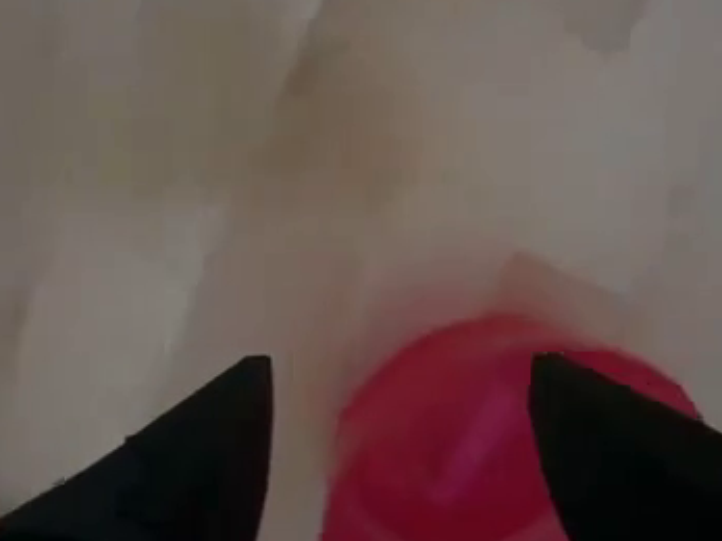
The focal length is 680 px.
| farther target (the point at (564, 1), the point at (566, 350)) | The point at (566, 350) |
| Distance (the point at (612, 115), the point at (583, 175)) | 21 mm |
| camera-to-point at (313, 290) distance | 223 mm |
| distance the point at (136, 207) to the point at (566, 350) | 157 mm |
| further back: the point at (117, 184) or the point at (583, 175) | The point at (583, 175) |
